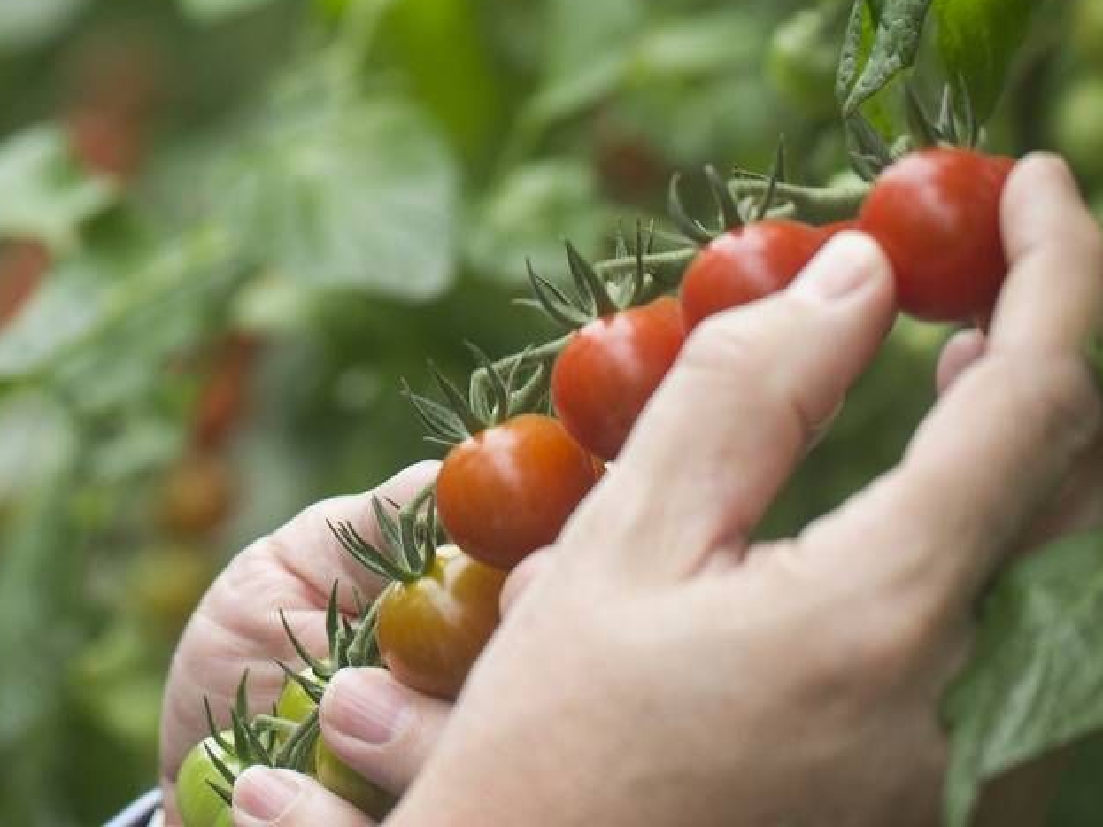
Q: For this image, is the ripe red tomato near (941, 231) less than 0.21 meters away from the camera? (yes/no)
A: No.
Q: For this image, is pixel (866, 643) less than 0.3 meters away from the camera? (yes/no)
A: No.
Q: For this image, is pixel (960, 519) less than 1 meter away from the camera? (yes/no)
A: Yes.
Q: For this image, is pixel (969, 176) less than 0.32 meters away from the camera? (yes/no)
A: No.
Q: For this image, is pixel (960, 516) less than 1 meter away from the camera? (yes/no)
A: Yes.
